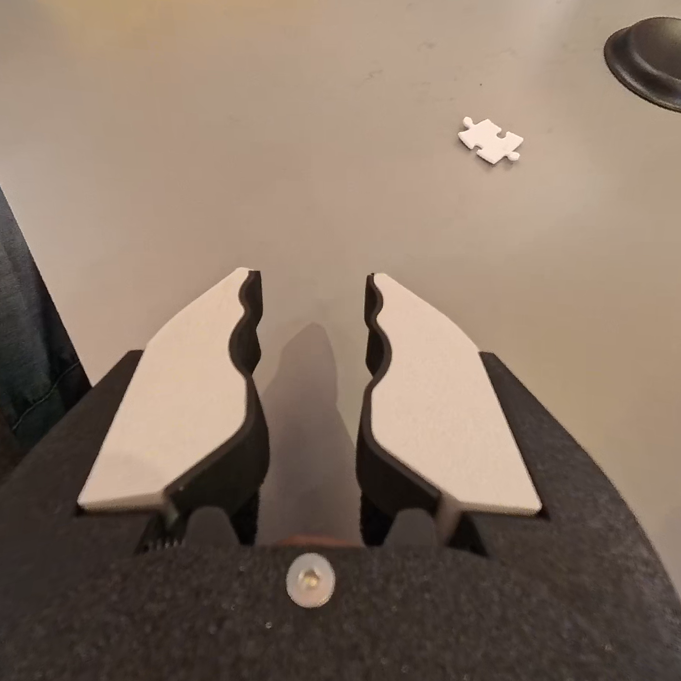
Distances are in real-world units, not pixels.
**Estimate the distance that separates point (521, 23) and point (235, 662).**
approx 0.380 m

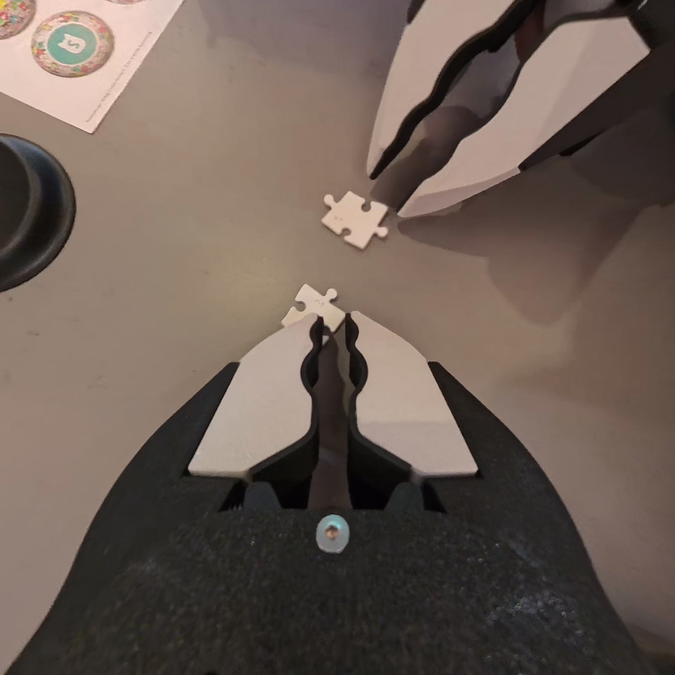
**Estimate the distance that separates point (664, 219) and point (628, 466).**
approx 0.149 m

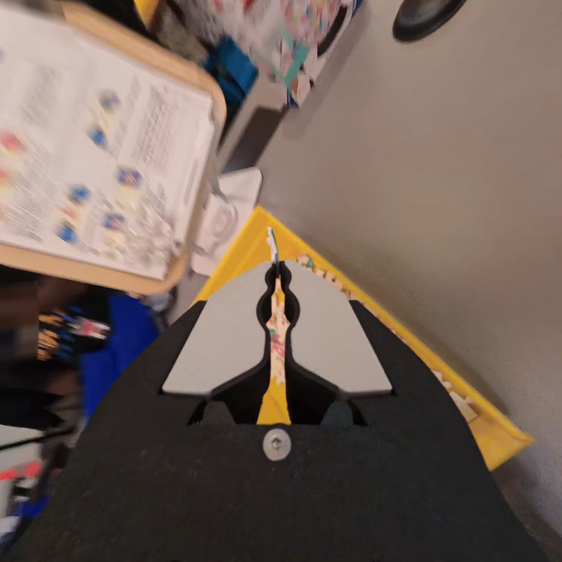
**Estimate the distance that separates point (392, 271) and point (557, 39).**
approx 0.254 m

